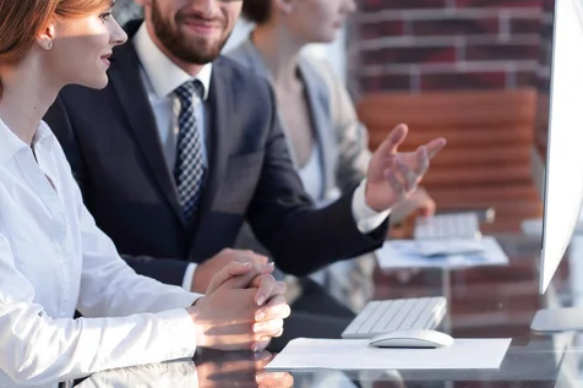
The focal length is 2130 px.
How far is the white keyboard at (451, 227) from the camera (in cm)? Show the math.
Opposite edges: (414, 227), (478, 225)
Physical size ≈ 11.9 cm
Size in the image = √((478 - 414)² + (227 - 225)²) = 64 px
Distance from the camera = focal length · physical size / size in the image = 2130 · 11.9 / 64 = 396.0 cm
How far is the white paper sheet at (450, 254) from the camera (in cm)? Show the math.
Opposite edges: (376, 256), (504, 251)
Physical size ≈ 22.0 cm
Size in the image = √((504 - 376)² + (256 - 251)²) = 128 px
Distance from the camera = focal length · physical size / size in the image = 2130 · 22.0 / 128 = 366.1 cm
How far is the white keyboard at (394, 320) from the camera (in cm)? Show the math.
Opposite edges: (347, 326), (446, 312)
Physical size ≈ 14.6 cm
Size in the image = √((446 - 347)² + (326 - 312)²) = 100 px
Distance from the camera = focal length · physical size / size in the image = 2130 · 14.6 / 100 = 311.0 cm
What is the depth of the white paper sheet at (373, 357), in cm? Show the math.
Opposite edges: (276, 354), (505, 354)
Physical size ≈ 30.6 cm
Size in the image = 505 - 276 = 229 px
Distance from the camera = focal length · physical size / size in the image = 2130 · 30.6 / 229 = 284.6 cm
